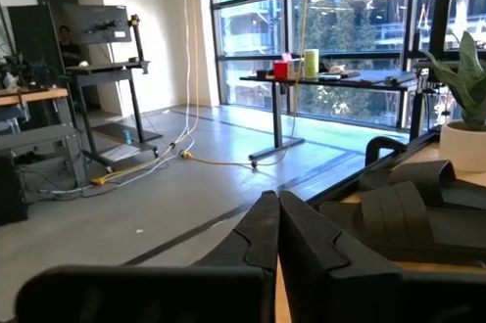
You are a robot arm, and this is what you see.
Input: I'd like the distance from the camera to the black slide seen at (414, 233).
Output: Approximately 34.6 centimeters
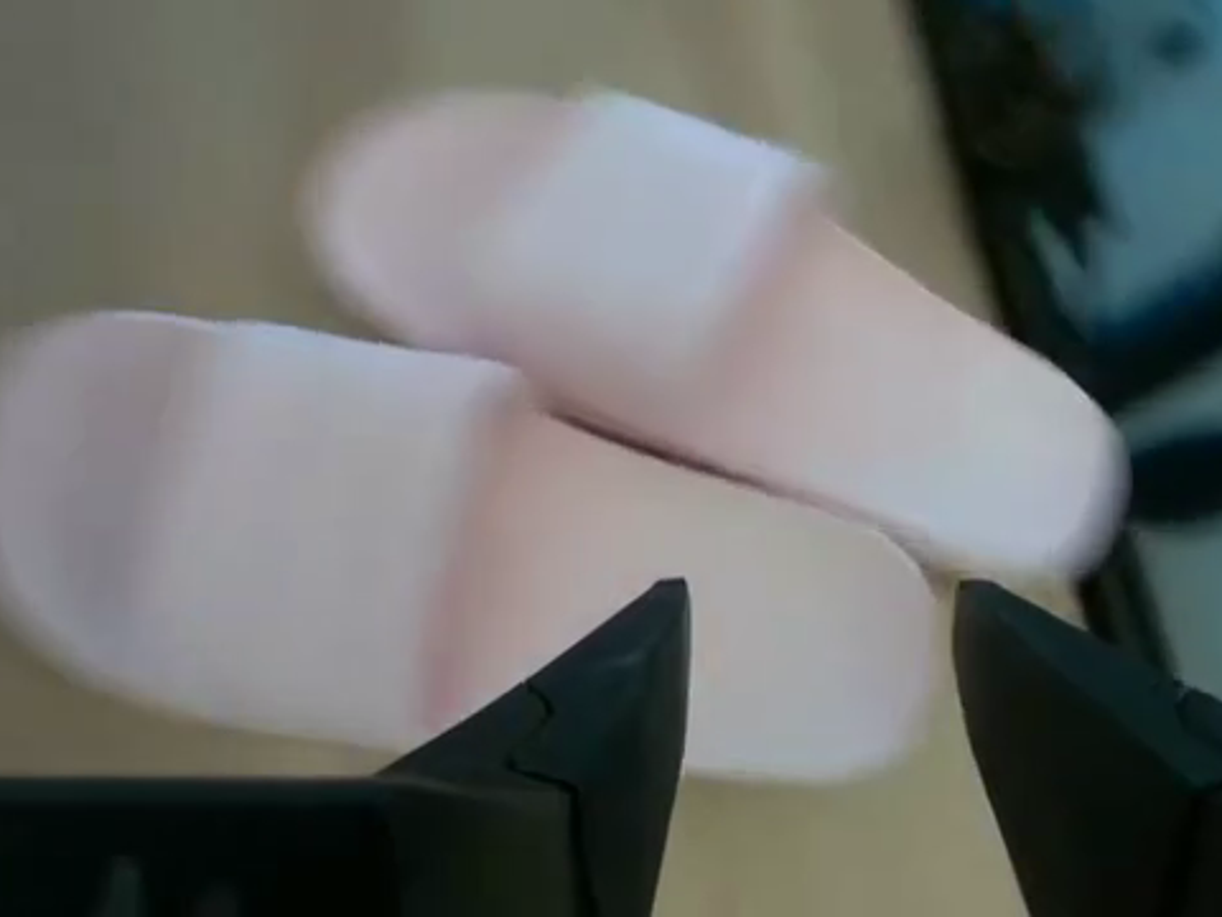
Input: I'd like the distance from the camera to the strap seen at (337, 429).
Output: Approximately 17.5 centimeters
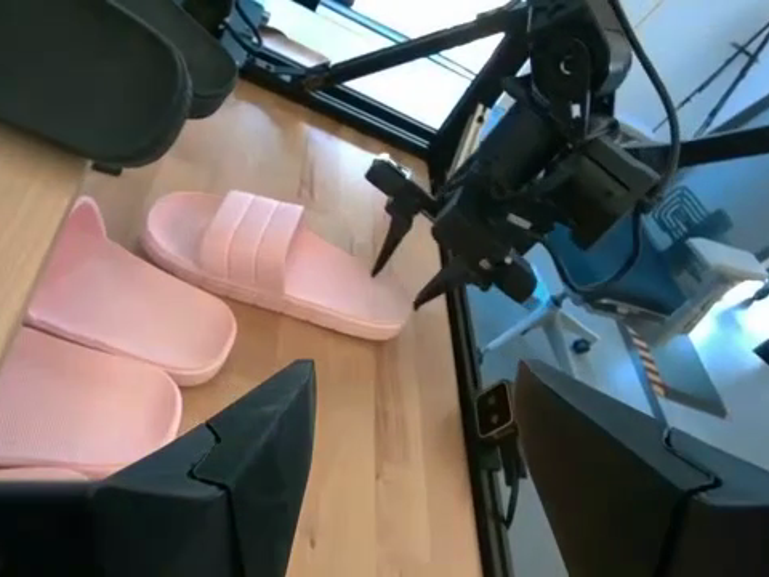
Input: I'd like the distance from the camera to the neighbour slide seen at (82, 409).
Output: Approximately 32.1 centimeters
